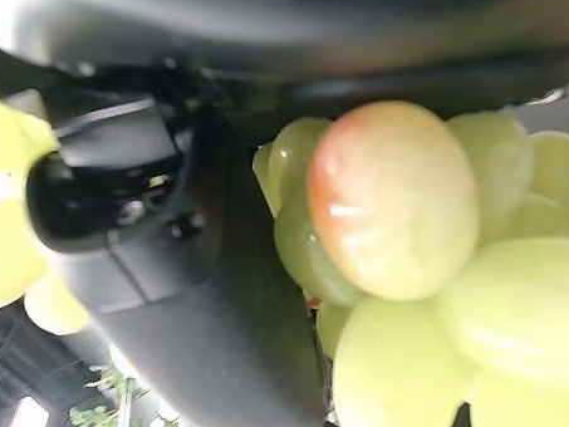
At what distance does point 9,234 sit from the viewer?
0.09 metres

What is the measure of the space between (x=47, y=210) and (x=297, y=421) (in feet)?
0.21

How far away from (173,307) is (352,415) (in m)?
0.04

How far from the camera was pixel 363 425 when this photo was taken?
0.06 m

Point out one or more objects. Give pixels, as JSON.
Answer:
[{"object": "grapes", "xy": [427, 259]}]

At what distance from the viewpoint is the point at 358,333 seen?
6.4 centimetres

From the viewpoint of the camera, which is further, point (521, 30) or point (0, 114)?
point (0, 114)

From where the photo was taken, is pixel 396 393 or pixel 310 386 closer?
pixel 396 393

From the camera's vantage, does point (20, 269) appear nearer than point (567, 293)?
No

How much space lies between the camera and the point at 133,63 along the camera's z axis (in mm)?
53

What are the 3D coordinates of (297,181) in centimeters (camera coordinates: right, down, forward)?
(0.2, -0.6, 7.6)

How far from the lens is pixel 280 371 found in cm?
7.1

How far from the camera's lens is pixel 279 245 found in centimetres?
7.0

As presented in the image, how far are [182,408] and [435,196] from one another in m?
0.06

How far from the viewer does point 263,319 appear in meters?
0.07

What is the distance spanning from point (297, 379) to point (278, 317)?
0.02m

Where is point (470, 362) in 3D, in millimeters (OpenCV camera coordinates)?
(30, 24, 57)

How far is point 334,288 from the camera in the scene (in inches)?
2.66
